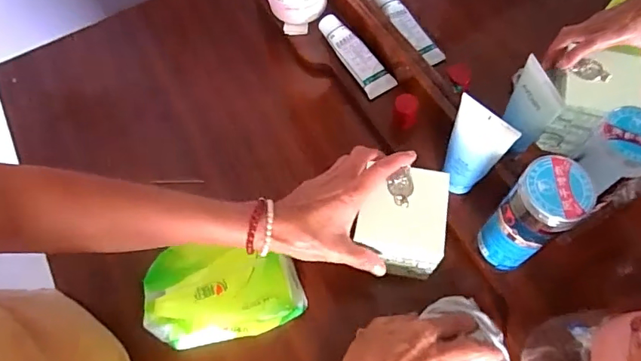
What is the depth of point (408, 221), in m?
0.42
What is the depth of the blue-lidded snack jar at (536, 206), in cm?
41.4
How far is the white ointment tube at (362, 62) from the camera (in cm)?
61.4
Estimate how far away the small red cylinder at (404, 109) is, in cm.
56.0
